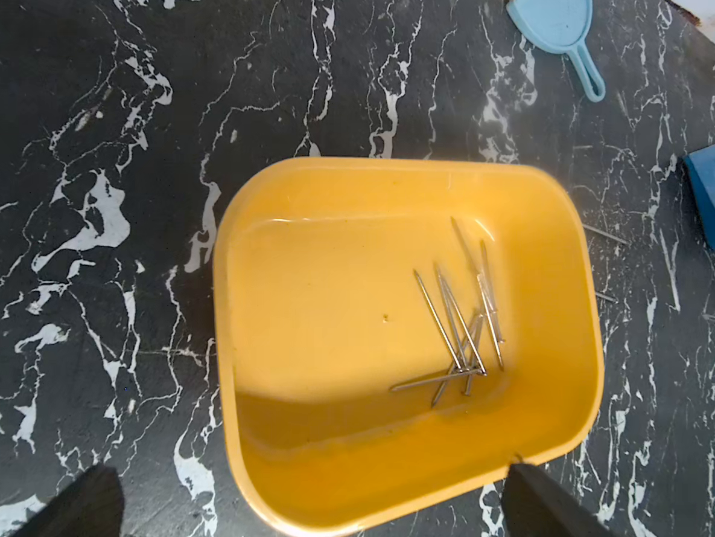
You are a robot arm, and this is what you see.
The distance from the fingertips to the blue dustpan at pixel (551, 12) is 44 cm.
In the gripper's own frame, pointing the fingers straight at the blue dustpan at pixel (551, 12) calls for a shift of 22 cm to the right and 11 cm up.
